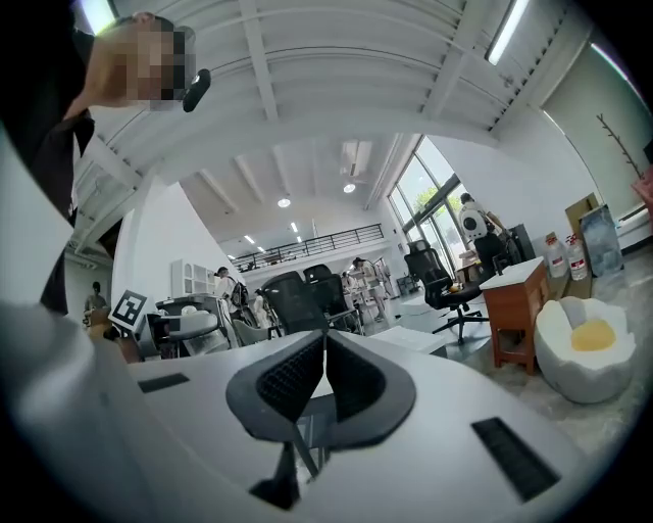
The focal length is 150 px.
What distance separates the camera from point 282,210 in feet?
23.249

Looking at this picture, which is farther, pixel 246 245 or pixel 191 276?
pixel 246 245

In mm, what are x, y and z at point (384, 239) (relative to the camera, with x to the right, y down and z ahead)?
(2699, -925, 7008)

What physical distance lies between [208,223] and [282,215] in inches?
153.67

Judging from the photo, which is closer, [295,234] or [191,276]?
[191,276]

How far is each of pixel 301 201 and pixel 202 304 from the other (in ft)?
22.341

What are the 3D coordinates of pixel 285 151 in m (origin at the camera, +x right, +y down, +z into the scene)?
(-1.449, -3.729, 4.640)

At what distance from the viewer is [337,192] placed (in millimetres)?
7170

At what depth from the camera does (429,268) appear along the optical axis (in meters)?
1.608

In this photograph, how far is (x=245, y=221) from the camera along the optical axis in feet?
22.568

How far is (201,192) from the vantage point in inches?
196.49

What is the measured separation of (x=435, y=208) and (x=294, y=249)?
231.96 inches

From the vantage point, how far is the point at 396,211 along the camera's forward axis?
20.374ft

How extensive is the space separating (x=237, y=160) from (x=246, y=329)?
5634 mm

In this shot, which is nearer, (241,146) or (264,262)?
(241,146)

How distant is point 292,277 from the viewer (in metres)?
0.879

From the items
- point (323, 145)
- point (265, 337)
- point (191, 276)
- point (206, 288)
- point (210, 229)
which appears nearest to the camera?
point (265, 337)

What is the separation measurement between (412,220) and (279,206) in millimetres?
5891

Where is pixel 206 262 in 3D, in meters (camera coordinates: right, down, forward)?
(-2.628, 0.063, 2.880)

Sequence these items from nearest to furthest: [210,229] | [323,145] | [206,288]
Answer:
1. [206,288]
2. [323,145]
3. [210,229]

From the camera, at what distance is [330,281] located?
1553 millimetres

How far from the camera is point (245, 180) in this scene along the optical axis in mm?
5413

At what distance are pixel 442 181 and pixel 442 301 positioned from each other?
4065 millimetres
